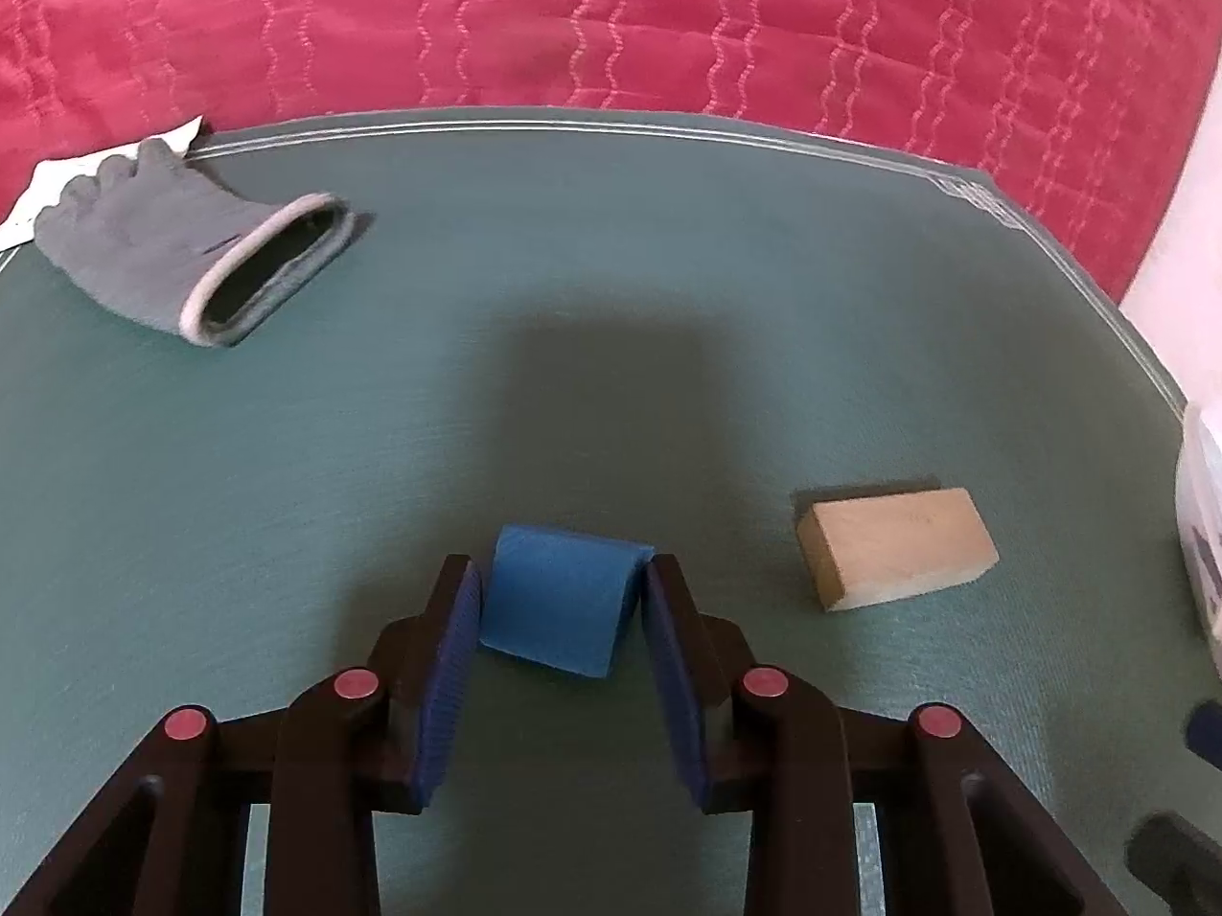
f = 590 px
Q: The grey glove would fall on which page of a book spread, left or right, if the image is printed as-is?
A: left
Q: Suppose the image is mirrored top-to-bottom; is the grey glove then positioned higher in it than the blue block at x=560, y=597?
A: no
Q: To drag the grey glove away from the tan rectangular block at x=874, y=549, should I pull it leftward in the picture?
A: yes
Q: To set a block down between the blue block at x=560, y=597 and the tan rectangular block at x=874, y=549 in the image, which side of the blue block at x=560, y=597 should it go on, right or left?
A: right
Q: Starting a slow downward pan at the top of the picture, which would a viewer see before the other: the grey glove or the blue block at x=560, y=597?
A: the grey glove
